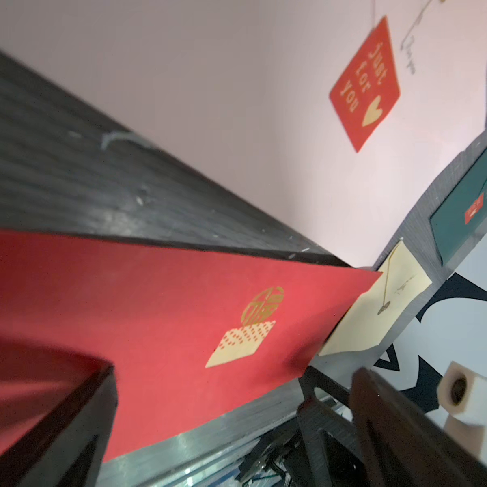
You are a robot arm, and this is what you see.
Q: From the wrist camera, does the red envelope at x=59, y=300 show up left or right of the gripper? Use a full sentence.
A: To center on the red envelope at x=59, y=300, the arm must translate left.
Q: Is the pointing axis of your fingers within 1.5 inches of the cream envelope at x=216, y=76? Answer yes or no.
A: no
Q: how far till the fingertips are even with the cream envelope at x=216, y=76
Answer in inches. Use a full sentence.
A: The fingertips would draw even with the cream envelope at x=216, y=76 after a forward move of 0.4 inches.
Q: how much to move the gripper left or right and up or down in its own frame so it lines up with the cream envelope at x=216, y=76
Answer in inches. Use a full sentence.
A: The in-plane displacement from the gripper axis to the cream envelope at x=216, y=76 amounts to 0.1 inches left and 3.5 inches up.
